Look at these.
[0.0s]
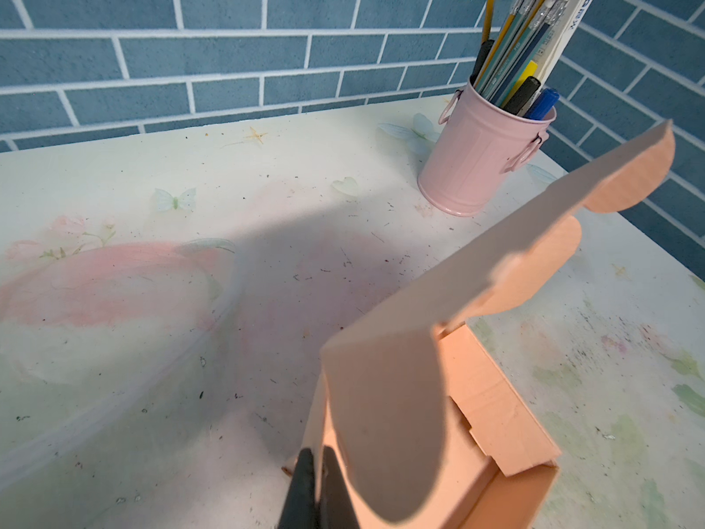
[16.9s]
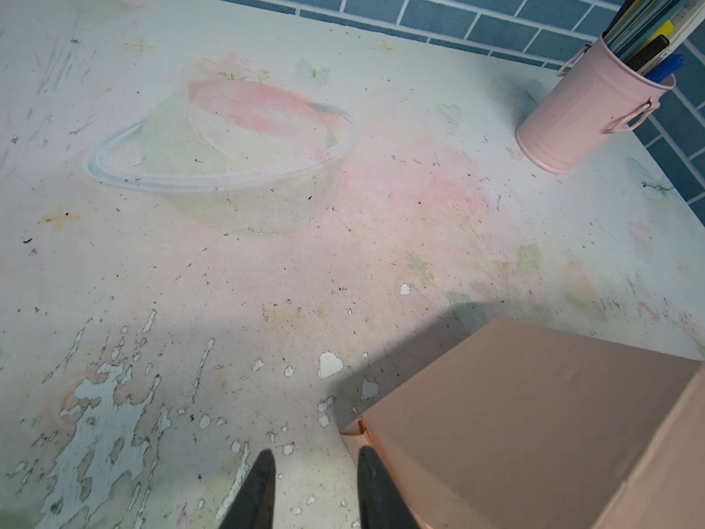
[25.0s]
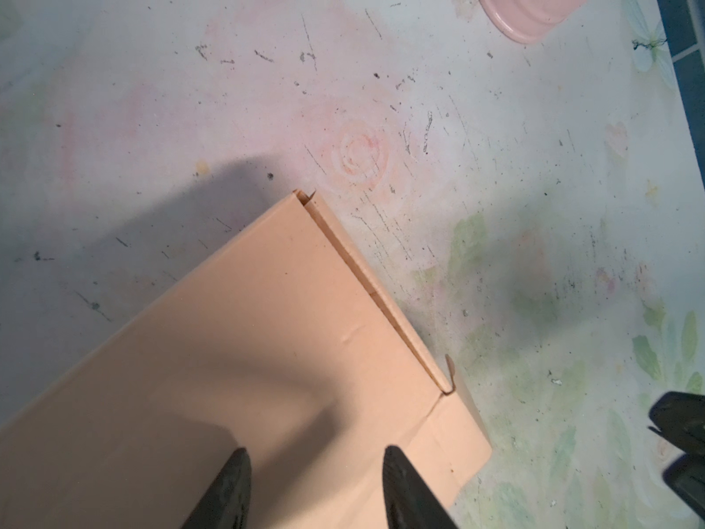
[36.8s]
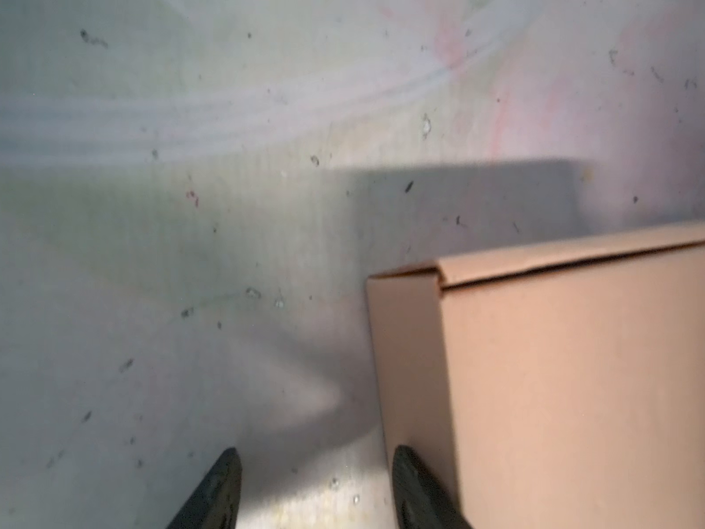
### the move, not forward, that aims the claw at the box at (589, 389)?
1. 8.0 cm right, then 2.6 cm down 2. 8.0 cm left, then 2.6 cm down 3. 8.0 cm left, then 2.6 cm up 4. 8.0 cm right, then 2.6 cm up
4

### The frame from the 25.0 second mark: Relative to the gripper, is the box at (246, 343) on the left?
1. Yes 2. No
1

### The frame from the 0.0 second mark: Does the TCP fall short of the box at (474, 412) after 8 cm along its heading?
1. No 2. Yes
2

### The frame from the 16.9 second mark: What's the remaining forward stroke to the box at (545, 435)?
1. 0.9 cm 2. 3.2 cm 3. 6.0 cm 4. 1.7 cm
2

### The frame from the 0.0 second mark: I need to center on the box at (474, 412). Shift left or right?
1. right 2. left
1

